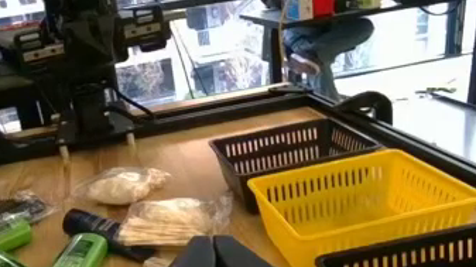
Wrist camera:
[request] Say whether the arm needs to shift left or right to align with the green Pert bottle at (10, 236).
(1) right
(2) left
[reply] 2
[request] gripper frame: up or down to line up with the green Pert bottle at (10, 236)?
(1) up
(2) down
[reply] 2
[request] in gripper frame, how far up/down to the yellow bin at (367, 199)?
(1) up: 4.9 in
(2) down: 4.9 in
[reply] 2
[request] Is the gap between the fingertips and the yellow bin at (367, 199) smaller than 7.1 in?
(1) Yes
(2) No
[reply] 2
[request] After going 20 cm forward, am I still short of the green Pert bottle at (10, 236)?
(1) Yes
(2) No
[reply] 1
